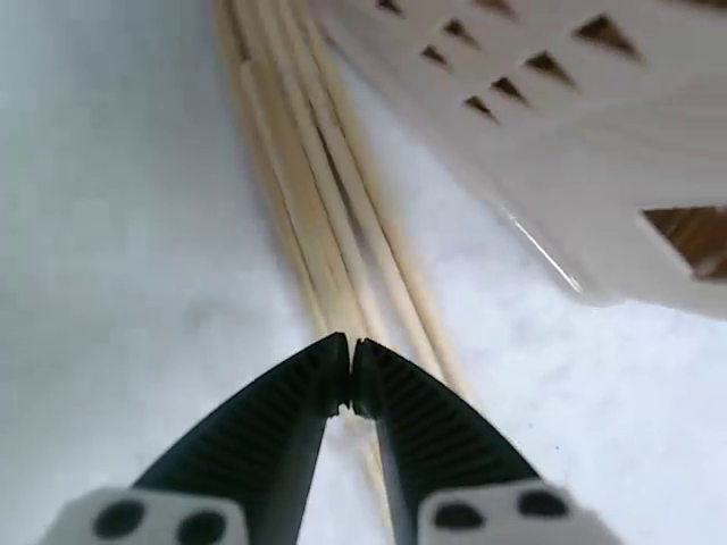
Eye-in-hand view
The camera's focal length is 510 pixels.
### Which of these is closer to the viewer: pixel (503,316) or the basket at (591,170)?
basket at (591,170)

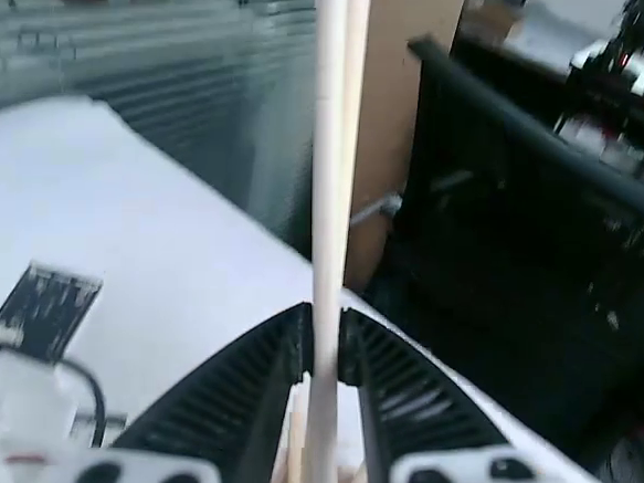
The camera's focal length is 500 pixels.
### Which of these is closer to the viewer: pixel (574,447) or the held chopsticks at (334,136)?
held chopsticks at (334,136)

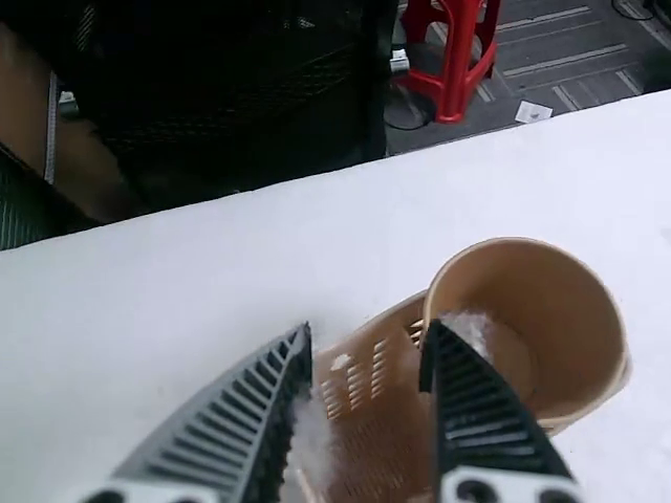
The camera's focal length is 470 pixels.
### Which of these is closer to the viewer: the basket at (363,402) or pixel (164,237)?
basket at (363,402)

